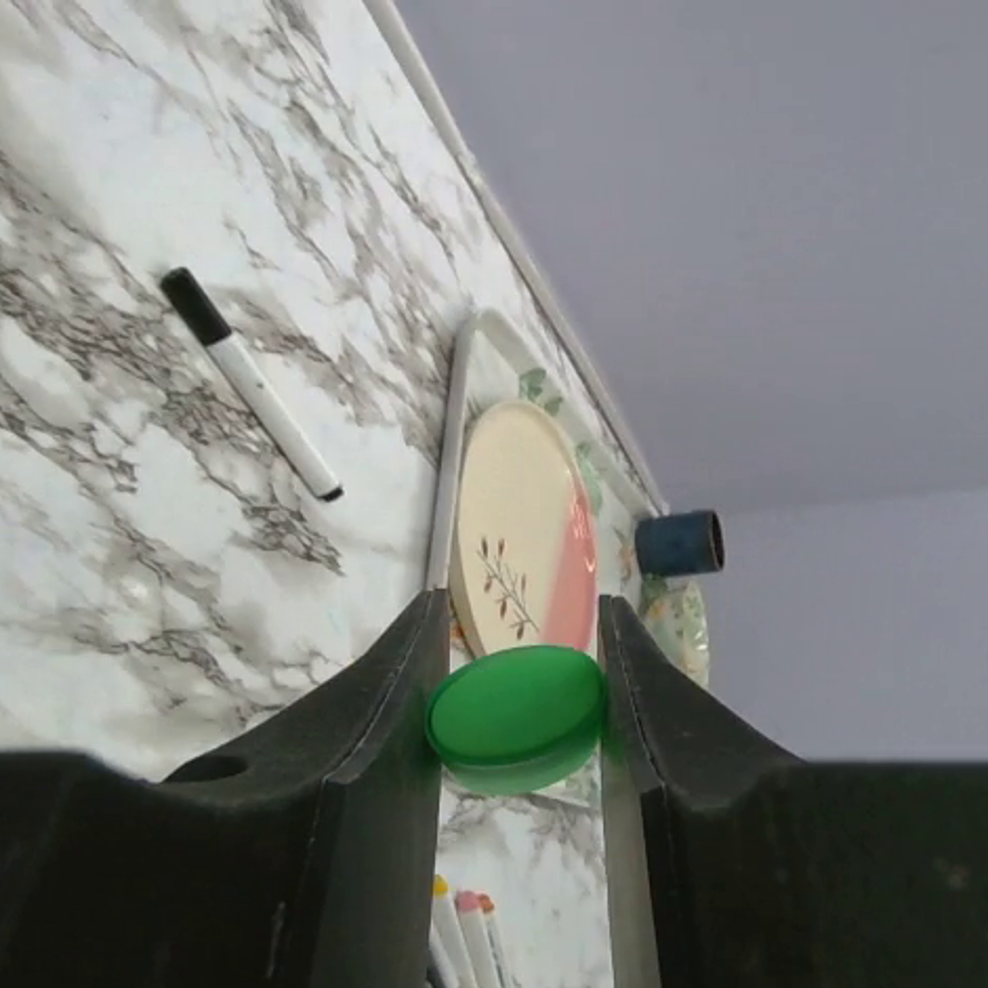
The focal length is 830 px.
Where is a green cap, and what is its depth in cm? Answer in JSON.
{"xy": [518, 719], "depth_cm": 11.8}
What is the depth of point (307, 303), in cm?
40.3
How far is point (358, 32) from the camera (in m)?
0.476
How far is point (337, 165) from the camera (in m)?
0.441
